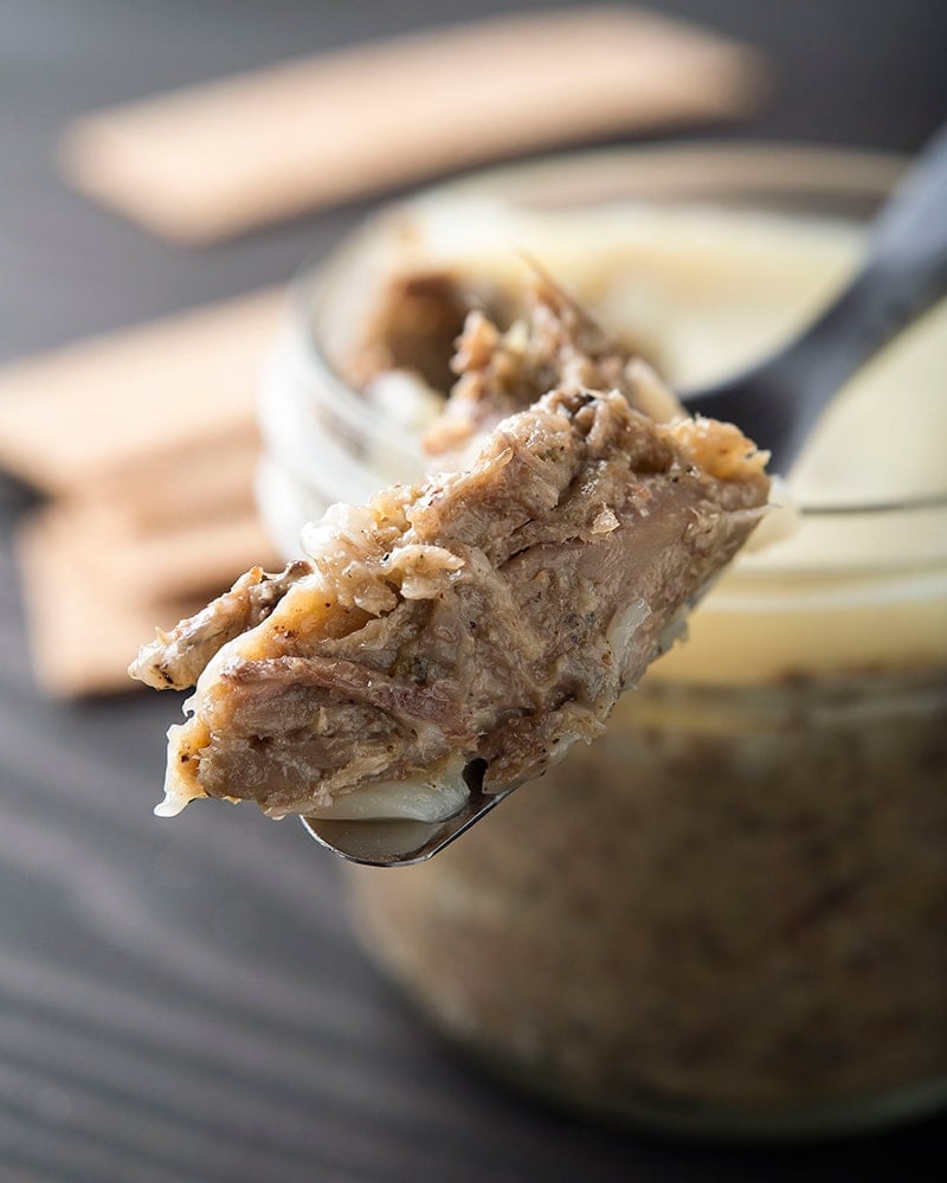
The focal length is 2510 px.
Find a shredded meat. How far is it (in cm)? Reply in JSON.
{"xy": [464, 609], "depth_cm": 18.2}
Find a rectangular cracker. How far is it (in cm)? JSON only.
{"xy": [400, 116], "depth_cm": 41.3}
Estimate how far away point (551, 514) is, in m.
0.185
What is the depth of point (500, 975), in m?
0.234
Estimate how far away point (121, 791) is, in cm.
27.0
